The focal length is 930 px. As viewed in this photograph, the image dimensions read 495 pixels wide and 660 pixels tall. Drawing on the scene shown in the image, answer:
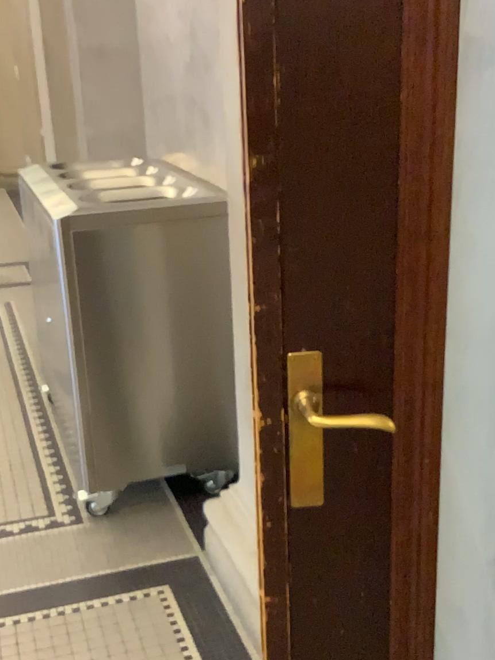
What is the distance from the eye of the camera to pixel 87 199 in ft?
9.35

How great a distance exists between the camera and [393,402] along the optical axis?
51.1 inches

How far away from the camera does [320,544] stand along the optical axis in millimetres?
1357

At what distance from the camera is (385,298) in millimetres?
1257

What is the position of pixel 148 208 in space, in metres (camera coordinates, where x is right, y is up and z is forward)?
(-0.30, 0.36, 2.77)

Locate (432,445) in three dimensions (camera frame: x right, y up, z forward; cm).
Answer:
(27, -17, 133)

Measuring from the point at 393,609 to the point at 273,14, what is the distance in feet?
2.83

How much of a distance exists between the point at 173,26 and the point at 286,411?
240cm

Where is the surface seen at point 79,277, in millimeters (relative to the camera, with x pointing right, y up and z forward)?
(-499, 155, 2746)

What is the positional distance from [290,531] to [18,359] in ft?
11.0

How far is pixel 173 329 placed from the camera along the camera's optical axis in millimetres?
2912

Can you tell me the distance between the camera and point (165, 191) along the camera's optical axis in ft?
9.71

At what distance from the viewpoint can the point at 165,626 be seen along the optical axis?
2450 millimetres

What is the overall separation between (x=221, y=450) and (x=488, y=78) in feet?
5.38

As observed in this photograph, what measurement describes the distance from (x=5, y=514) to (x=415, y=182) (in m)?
2.26

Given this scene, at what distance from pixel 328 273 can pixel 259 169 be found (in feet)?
0.54

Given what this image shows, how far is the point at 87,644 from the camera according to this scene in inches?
94.1

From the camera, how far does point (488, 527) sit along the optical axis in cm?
169
